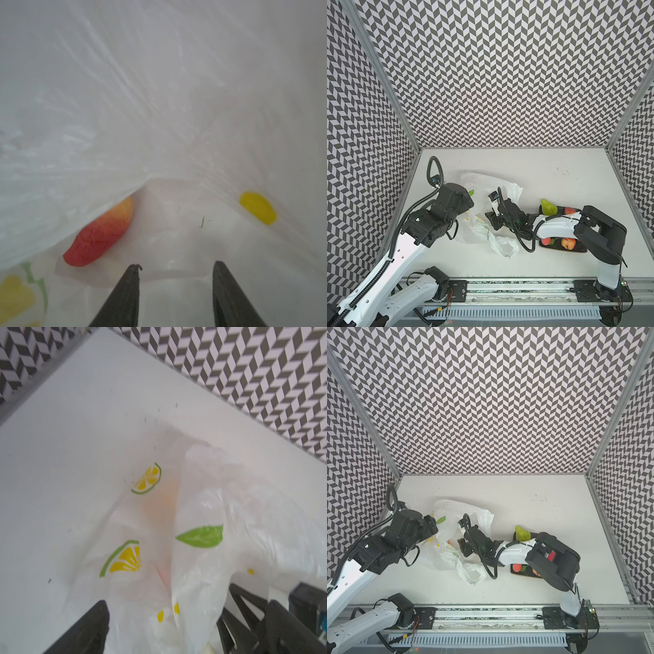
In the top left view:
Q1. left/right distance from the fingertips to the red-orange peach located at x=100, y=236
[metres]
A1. For the red-orange peach located at x=100, y=236: 0.053 m left.

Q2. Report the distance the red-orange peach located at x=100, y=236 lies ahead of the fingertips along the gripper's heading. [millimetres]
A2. About 55 mm, forward only.

